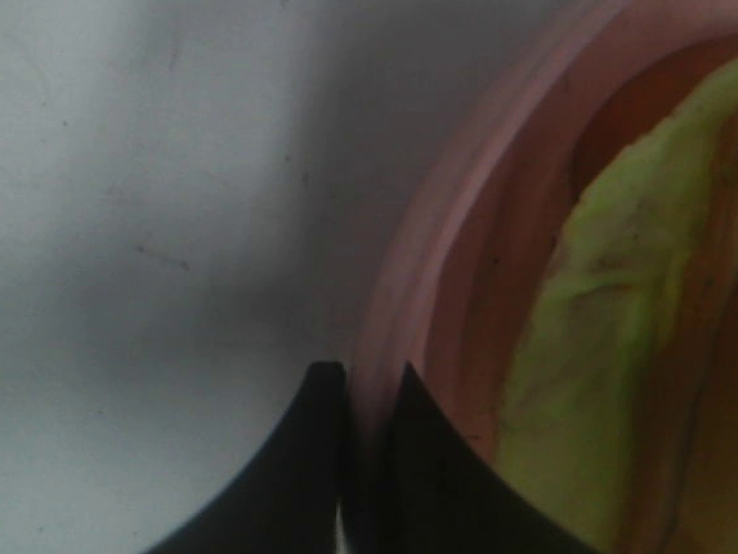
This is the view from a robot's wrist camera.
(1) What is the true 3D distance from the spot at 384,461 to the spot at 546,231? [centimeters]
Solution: 4.8
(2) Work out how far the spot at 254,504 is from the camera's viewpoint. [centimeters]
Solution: 7.4
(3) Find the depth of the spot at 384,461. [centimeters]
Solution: 9.4
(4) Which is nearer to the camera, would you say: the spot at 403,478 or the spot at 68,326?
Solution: spot at 403,478
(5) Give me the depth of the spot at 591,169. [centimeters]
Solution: 10.9
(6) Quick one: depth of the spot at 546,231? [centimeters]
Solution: 11.1
